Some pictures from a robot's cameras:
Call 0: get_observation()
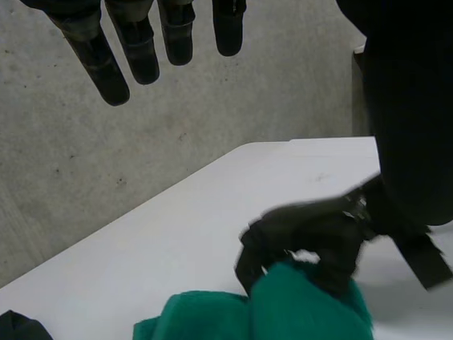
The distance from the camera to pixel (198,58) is 34.9 in.
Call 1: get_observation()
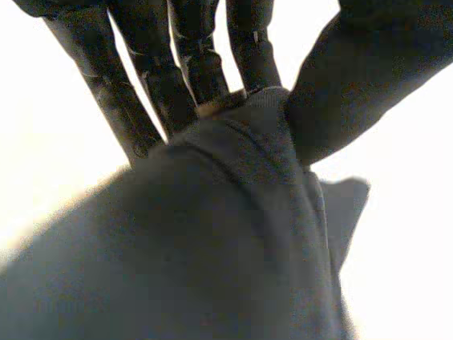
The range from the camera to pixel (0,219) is 18.1 in.
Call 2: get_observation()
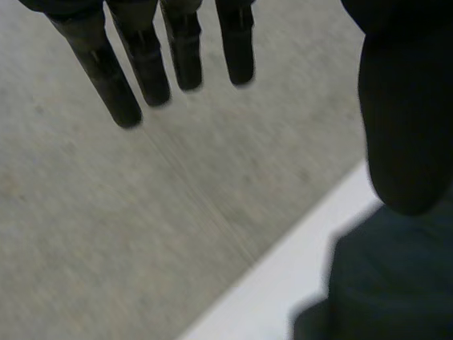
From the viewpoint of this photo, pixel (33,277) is 21.3 in away.
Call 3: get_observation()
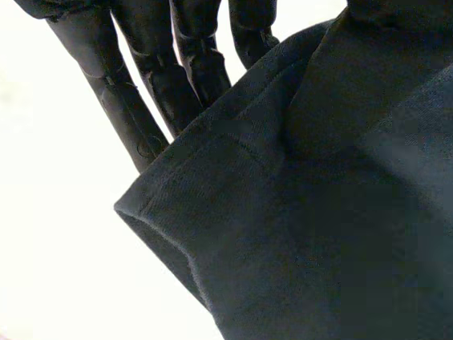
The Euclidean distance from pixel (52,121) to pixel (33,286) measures 11.6 in.
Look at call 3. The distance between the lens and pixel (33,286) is 22.4 in.
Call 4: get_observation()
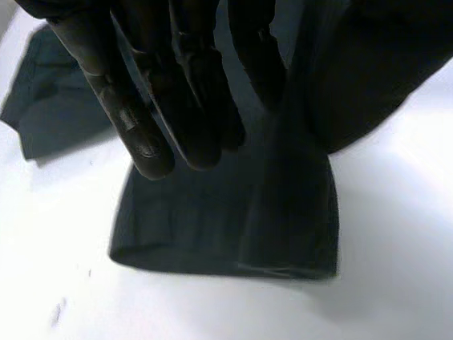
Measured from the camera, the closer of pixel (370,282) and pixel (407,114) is pixel (370,282).
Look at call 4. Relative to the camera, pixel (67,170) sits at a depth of 15.1 in.
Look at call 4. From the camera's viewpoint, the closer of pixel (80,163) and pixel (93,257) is pixel (93,257).
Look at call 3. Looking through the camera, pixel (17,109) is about 21.1 in away.
